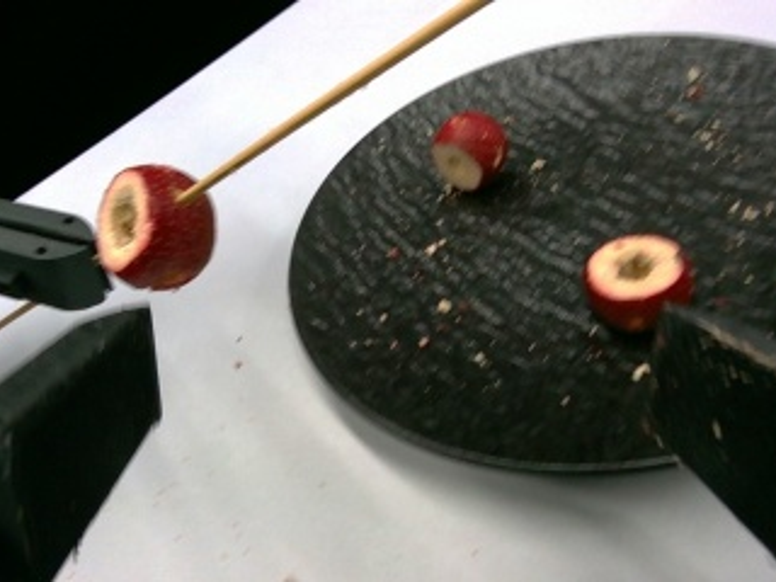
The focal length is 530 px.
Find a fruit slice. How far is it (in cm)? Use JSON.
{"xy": [469, 141], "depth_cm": 20.9}
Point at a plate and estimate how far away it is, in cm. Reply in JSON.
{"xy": [689, 139], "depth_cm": 19.7}
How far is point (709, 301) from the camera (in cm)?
15.5
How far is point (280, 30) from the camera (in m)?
0.503
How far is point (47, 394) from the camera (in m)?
0.060
